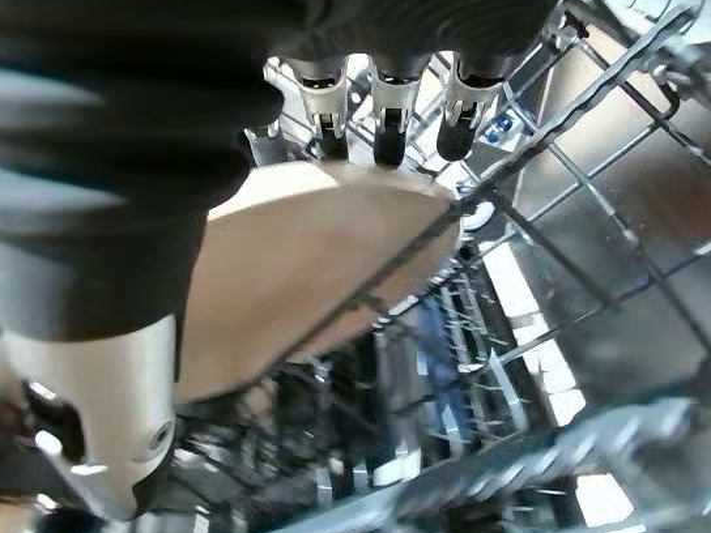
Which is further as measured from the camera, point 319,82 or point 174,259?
point 319,82

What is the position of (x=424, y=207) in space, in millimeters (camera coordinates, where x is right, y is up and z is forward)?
(27, 23, 164)

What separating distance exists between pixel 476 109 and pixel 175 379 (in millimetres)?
120

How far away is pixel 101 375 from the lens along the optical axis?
0.071m

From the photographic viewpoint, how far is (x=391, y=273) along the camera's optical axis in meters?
0.187

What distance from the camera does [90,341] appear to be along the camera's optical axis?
6.5cm

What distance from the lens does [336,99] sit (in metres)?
0.153

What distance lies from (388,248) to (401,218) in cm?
1.5

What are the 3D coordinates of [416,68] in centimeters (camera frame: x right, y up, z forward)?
(1.8, 5.9, 12.7)

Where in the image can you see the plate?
[318,264]

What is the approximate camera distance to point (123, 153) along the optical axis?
50 millimetres

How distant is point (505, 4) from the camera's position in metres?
0.074

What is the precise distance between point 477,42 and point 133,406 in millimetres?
98

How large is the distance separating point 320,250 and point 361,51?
92 mm

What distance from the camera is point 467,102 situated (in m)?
0.134

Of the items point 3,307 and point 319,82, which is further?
point 319,82

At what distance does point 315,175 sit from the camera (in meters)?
0.143
